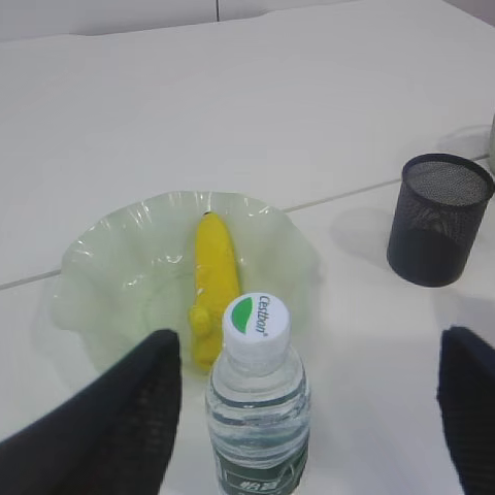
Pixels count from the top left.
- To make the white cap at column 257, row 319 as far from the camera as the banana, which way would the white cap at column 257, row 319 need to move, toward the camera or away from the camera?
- Away from the camera.
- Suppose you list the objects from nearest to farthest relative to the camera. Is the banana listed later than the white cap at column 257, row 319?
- Yes.
